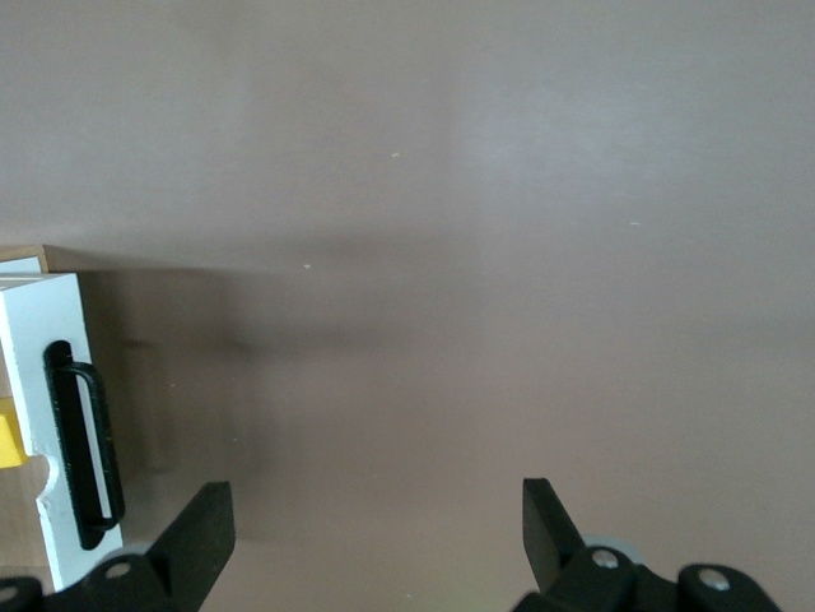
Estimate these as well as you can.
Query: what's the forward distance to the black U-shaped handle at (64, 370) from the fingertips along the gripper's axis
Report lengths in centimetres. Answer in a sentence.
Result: The axial distance from the jaws to the black U-shaped handle at (64, 370) is 26 cm.
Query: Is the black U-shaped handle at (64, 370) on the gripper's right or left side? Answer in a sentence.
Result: Relative to my fingers, the black U-shaped handle at (64, 370) is on my left.
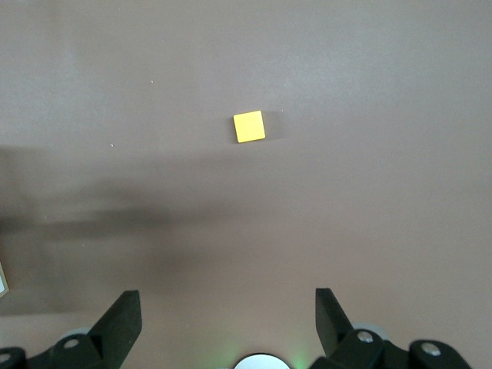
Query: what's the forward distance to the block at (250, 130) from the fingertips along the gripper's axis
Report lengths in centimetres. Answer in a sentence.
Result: The axial distance from the jaws to the block at (250, 130) is 39 cm.
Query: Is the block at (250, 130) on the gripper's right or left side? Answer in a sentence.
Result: Relative to my fingers, the block at (250, 130) is on my right.
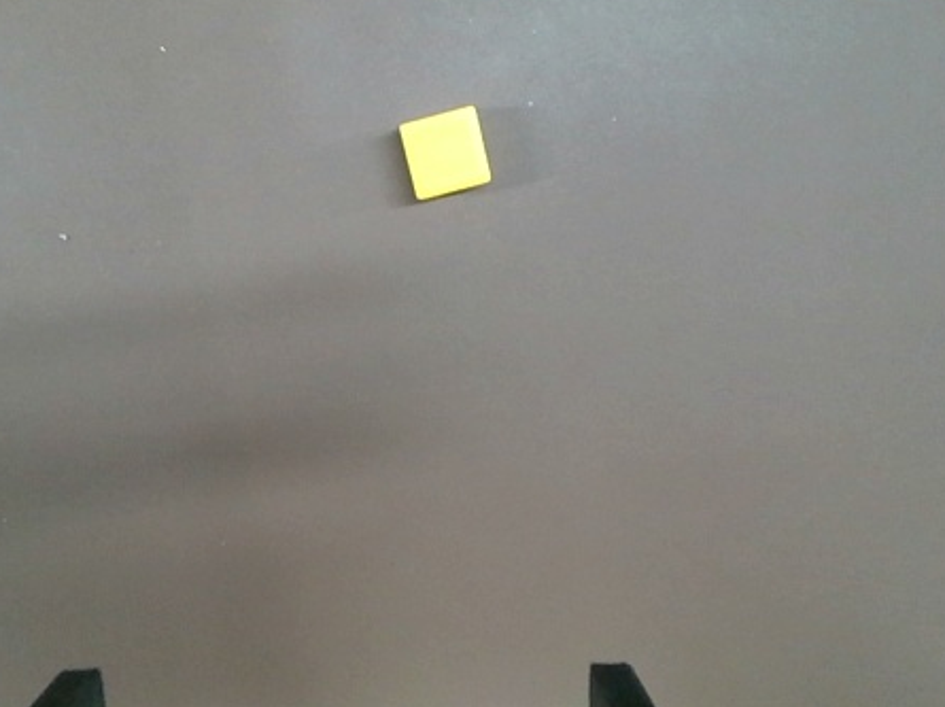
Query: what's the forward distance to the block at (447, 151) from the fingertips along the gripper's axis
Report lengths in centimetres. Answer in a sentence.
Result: The axial distance from the jaws to the block at (447, 151) is 39 cm.
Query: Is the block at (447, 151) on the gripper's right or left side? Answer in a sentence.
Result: Relative to my fingers, the block at (447, 151) is on my right.
